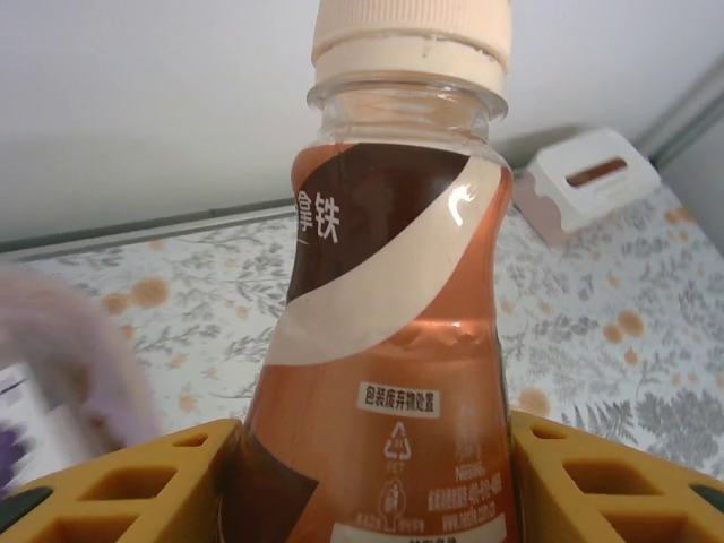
**Find the depth of point x=216, y=227.**
About 57.9 centimetres from the camera.

**Estimate depth: point x=518, y=170.**
I'd say 76.7 centimetres.

**Depth reading at point x=618, y=233?**
Point x=618, y=233 sits about 71.9 centimetres away.

**I need the actual distance from point x=387, y=517 to point x=455, y=177, not the on-screen one.**
5.1 centimetres or so.

**Which lies at the greater depth: point x=455, y=370 or point x=43, y=377?**
The farther one is point x=43, y=377.

